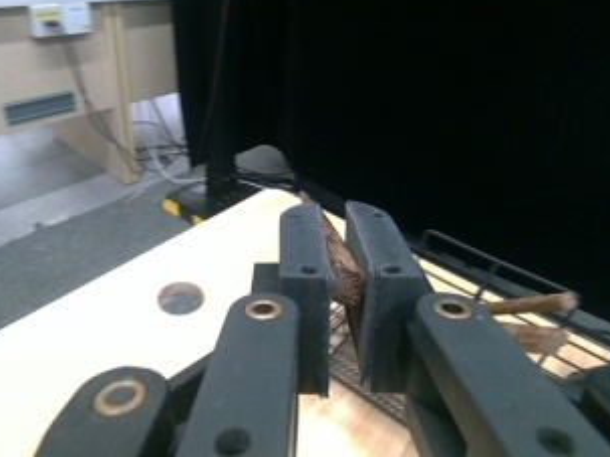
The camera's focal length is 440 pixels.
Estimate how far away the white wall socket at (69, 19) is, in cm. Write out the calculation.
Actual size ≈ 16.7 cm
Opposite edges: (31, 21), (91, 18)
Size in the image = √((91 − 31)² + (21 − 18)²) = 60 px
Depth = focal length × actual size / size in the image = 440 × 16.7 / 60 = 122.5 cm
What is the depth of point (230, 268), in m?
0.502
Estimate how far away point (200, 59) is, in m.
1.386
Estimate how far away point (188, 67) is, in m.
1.377
